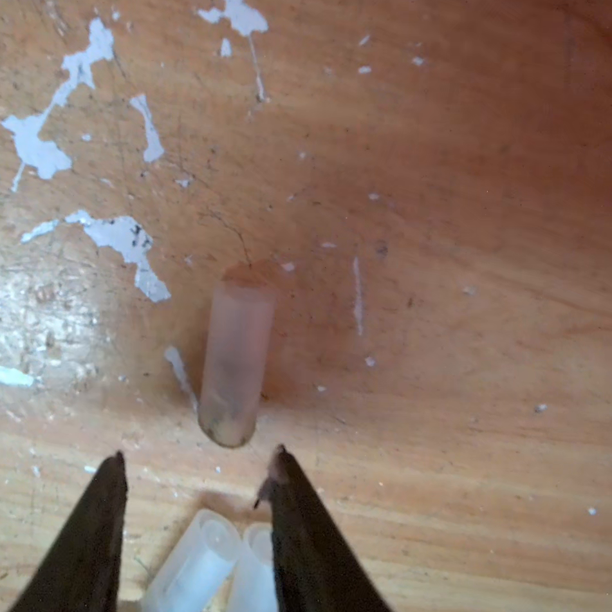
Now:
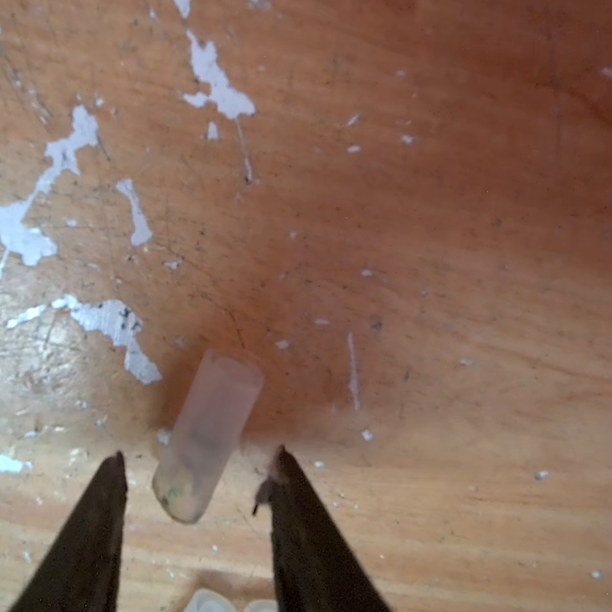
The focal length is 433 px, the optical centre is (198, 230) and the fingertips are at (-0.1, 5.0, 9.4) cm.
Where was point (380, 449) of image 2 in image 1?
[382, 376]
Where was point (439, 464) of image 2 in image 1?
[440, 393]
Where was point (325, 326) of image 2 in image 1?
[332, 249]
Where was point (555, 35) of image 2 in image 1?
out of view
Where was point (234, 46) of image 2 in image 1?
out of view
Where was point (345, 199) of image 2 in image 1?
[353, 120]
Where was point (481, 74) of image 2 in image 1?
out of view
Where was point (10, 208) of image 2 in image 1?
[27, 121]
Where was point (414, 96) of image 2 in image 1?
[426, 17]
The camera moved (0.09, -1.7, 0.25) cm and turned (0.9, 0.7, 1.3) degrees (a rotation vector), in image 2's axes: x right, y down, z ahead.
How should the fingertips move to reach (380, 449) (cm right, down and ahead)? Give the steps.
Same point in image 1: (382, 376)
Lens distortion: small
Corrected for the turn = (382, 376) rotated by (-0.9, -0.7, -1.3) degrees = (380, 379)
Parallax in y = 379 − 449 = -70 px
Pixels from centre = 379 − 230 = 149 px
Depth = (focal length × move down − pixels from centre × move ahead) / parallax = (433 × (-1.7) − 149 × 0.25) / (-70) = (-736.1 − 37.25) / (-70) = -773.35 / (-70) = 11.0 cm
Right of the camera ≈ 4.6 cm
Down from the camera ≈ 5.2 cm
From the fingertips = (right, down, depth) − fingertips = (4.6, 5.2, 11.0) − (-0.1, 5.0, 9.4) = (4.7, 0.2, 1.6) cm
Between the fingers? maybe
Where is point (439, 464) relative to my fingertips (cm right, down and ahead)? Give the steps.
Same point in image 1: (440, 393)
Lens distortion: small
Corrected for the turn = (440, 393) rotated by (-0.9, -0.7, -1.3) degrees = (438, 394)
Parallax in y = 394 − 464 = -70 px
Pixels from centre = 394 − 230 = 164 px
Depth = (focal length × move down − pixels from centre × move ahead) / parallax = (433 × (-1.7) − 164 × 0.25) / (-70) = (-736.1 − 41) / (-70) = -777.1 / (-70) = 11.1 cm
Right of the camera ≈ 6.2 cm
Down from the camera ≈ 5.6 cm
From the fingertips = (right, down, depth) − fingertips = (6.2, 5.6, 11.1) − (-0.1, 5.0, 9.4) = (6.3, 0.6, 1.7) cm
Between the fingers? no
